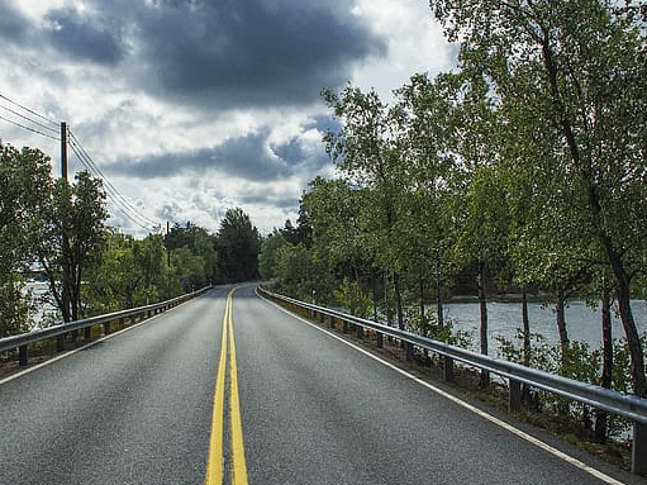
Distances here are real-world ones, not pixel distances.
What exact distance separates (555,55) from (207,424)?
7569mm

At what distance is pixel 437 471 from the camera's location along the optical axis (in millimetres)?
6148

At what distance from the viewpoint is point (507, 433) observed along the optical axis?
7999mm

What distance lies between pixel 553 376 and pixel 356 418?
8.20ft

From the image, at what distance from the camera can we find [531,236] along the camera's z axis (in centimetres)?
1114

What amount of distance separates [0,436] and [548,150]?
332 inches

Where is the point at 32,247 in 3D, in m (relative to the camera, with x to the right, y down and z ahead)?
(-9.97, 0.19, 20.94)

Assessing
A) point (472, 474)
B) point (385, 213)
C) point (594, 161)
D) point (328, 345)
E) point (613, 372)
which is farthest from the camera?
point (385, 213)

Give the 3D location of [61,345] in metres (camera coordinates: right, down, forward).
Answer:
(-6.74, 2.65, 15.89)

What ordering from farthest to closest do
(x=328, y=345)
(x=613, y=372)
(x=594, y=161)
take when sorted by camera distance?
(x=328, y=345)
(x=613, y=372)
(x=594, y=161)

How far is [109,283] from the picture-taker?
42.1 meters

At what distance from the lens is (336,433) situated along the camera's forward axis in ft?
24.6

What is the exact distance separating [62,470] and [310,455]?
2.39 metres

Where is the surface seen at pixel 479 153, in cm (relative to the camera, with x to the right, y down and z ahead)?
(425, -249, 1862)

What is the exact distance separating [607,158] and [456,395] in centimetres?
416

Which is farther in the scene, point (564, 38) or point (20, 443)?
point (564, 38)

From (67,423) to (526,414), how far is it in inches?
242

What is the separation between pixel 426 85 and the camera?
20733mm

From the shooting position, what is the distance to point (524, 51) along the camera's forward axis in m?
10.6

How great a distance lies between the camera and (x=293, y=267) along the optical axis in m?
63.2

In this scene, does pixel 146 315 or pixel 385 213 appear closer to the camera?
pixel 385 213

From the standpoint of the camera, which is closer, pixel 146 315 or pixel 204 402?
pixel 204 402

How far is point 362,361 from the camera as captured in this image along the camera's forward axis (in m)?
14.4
